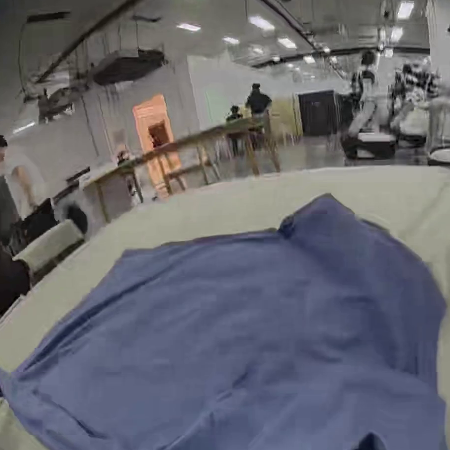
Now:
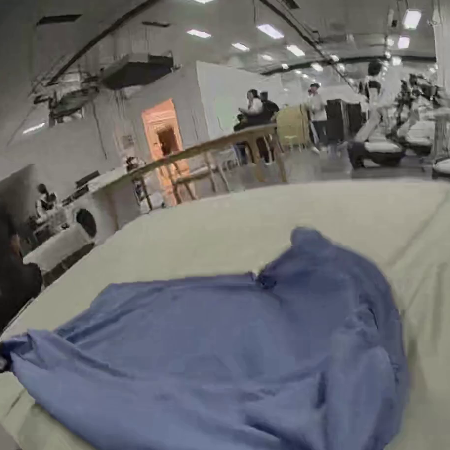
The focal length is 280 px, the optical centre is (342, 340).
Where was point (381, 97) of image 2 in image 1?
[374, 87]
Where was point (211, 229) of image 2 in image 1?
[201, 217]
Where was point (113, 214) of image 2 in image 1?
[104, 209]
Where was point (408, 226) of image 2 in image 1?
[409, 209]
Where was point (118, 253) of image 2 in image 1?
[106, 245]
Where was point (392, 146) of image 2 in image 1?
[387, 137]
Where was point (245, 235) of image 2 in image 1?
[236, 221]
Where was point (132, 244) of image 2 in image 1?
[120, 235]
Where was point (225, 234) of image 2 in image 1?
[216, 220]
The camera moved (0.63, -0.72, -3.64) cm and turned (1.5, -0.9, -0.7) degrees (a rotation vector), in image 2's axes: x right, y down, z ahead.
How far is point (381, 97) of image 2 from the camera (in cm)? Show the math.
In image 1: (374, 87)
Lens distortion: too large to triangulate
Depth ≈ 255.7 cm
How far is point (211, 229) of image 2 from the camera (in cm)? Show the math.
In image 1: (201, 217)
Lens distortion: too large to triangulate
Depth ≈ 70.0 cm
